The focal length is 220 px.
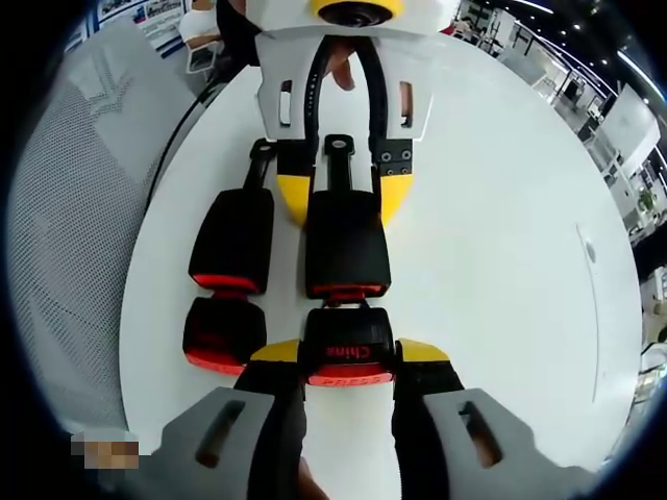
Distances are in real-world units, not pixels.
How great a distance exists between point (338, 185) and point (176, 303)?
0.499ft

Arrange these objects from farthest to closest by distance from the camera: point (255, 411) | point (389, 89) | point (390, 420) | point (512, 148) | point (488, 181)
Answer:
point (512, 148), point (488, 181), point (390, 420), point (389, 89), point (255, 411)

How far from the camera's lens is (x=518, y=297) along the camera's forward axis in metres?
0.151

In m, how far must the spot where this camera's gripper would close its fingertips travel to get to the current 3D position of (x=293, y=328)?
0.036

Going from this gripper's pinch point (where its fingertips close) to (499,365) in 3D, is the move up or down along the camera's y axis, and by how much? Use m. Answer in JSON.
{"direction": "down", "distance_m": 0.033}

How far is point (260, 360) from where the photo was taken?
8.0 cm

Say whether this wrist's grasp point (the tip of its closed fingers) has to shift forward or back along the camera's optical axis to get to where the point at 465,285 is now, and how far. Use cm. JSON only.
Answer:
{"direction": "forward", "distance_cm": 2.7}

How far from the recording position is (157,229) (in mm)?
154

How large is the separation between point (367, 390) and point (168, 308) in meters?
0.156

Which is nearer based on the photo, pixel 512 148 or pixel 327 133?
pixel 327 133

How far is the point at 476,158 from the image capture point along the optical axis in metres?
0.219

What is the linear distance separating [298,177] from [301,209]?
2.4cm

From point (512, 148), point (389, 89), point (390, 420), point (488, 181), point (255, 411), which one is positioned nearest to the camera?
point (255, 411)

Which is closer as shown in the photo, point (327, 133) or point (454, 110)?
point (327, 133)

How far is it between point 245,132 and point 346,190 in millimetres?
155

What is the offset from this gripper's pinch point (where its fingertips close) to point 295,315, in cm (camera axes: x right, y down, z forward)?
(-3.3, -1.9, 1.0)

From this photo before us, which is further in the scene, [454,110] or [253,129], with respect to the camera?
[454,110]

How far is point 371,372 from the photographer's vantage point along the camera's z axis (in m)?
0.102

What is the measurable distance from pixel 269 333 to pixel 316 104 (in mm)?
139

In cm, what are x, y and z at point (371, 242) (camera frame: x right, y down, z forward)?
(1.8, -0.4, 13.0)

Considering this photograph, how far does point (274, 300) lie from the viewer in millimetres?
139

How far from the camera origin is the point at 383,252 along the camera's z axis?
129mm

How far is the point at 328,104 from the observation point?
235 mm

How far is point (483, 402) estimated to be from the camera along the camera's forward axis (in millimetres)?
46

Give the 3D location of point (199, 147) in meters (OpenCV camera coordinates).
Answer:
(-0.163, -0.117, 0.199)

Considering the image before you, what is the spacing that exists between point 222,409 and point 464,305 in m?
0.164

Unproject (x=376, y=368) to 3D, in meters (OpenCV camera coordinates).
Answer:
(0.019, 0.063, 0.102)
